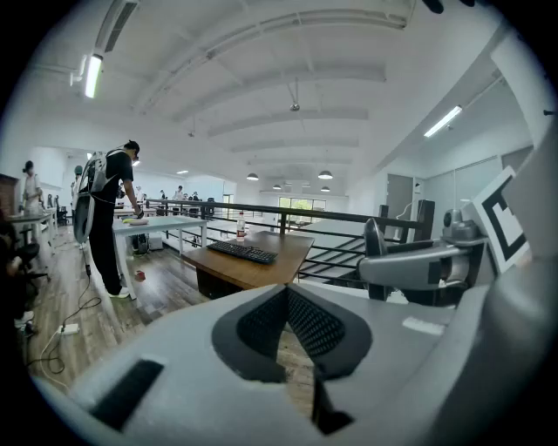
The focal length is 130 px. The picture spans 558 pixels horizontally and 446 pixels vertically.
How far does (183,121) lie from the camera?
2.812 meters

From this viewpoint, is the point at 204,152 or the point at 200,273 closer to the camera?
the point at 200,273

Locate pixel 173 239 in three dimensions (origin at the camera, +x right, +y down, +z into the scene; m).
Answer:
(-2.567, 0.440, 2.540)

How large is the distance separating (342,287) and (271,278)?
1402 millimetres

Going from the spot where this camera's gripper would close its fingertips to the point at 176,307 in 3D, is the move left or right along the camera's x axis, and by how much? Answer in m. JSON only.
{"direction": "left", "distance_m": 1.068}

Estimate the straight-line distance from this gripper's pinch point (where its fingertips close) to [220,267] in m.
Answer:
0.534

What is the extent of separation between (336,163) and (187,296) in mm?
6052

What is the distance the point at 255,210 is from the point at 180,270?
1.497 m

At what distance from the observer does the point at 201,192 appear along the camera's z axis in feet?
15.874

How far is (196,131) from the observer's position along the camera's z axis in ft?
11.429

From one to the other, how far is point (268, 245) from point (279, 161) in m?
5.367

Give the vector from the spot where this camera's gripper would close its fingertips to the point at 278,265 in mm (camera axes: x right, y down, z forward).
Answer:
(-30, 173, 530)

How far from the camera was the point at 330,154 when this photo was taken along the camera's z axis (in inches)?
185.82

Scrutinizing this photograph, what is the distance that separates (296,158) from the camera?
5404mm

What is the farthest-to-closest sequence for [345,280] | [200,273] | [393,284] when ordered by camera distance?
[345,280], [200,273], [393,284]

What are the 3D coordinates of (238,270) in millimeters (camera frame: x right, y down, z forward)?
(-194, 219, 538)

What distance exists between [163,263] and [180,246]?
1.426 feet

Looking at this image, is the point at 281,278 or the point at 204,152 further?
the point at 204,152

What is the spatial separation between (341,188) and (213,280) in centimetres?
601.5

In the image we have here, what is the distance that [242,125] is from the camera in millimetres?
3495

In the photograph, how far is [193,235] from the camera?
2362mm

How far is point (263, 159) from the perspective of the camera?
5.645 metres

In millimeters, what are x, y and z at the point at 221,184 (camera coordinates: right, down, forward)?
(-2636, -1542, 5198)

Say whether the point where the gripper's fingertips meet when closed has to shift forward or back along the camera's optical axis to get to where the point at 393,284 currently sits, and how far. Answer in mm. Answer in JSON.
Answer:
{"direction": "back", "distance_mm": 19}

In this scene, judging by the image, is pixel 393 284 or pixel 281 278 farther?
pixel 281 278

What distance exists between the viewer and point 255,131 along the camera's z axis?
3.884 metres

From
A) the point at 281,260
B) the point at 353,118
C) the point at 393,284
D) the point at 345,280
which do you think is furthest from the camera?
the point at 353,118
